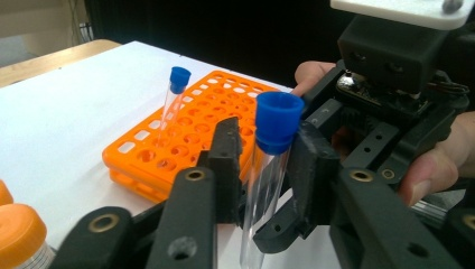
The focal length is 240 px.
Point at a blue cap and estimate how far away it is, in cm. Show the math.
Position in the image: (272, 99)
Opposite edges: (276, 154), (280, 93)
Size in pixels = sqrt((280 - 276)^2 + (154 - 93)^2) = 61 px
Physical size: about 2.2 cm
Distance = focal length * physical size / size in pixels = 240 * 2.2 / 61 = 8.7 cm
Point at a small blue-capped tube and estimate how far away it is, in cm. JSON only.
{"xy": [180, 75], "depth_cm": 20.0}
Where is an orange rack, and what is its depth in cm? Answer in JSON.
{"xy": [146, 159], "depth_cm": 23.2}
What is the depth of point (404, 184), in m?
0.115
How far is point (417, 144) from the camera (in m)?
0.111
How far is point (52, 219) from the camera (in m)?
0.214
